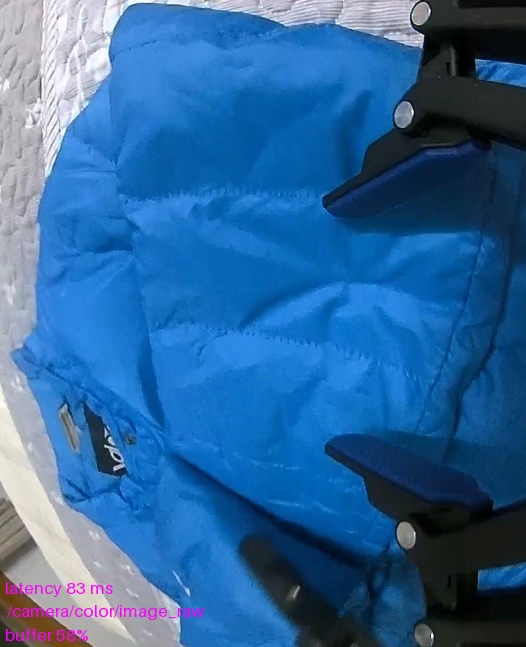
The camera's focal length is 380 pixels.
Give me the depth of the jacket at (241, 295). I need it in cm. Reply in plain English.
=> From where the picture was taken, the jacket at (241, 295) is about 15.7 centimeters away.
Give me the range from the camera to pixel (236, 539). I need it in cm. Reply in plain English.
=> The camera depth at pixel (236, 539) is 17.7 centimeters.
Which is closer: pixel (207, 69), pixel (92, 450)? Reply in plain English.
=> Looking at pixel (207, 69) and pixel (92, 450), the camera sits closer to pixel (207, 69).
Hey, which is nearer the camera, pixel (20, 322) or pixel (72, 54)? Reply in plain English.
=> Looking at pixel (20, 322) and pixel (72, 54), what sits nearer the lens is pixel (72, 54).
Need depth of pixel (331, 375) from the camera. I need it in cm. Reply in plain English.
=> The camera sees pixel (331, 375) at a depth of 15.8 centimeters.
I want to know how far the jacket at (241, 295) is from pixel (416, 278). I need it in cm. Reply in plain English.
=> The distance separating the jacket at (241, 295) and pixel (416, 278) is roughly 7.0 centimeters.
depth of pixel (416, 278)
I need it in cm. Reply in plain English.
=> The range from the camera to pixel (416, 278) is 12.5 centimeters.
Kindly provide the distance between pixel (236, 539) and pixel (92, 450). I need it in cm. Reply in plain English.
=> The real-world distance between pixel (236, 539) and pixel (92, 450) is approximately 15.4 centimeters.
